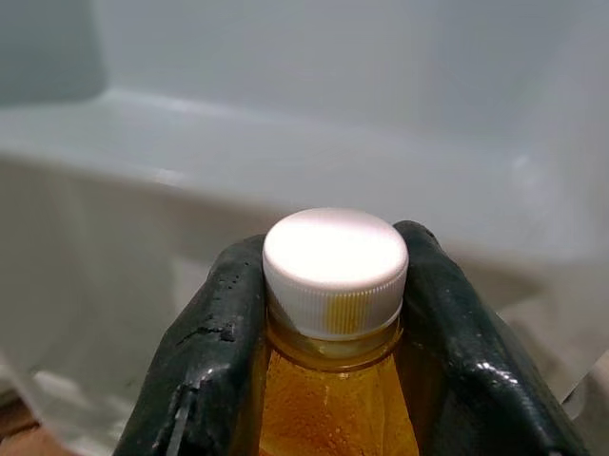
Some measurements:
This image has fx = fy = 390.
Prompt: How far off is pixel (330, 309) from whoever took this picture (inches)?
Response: 2.7 in or so.

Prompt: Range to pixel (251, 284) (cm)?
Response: About 7.0 cm.

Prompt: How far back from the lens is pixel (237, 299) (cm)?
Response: 6.6 cm.

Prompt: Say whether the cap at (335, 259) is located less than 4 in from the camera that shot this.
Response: yep

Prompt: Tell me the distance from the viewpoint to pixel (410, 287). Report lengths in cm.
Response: 7.3 cm from the camera.

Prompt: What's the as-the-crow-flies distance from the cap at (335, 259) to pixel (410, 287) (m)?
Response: Straight line: 0.016 m.

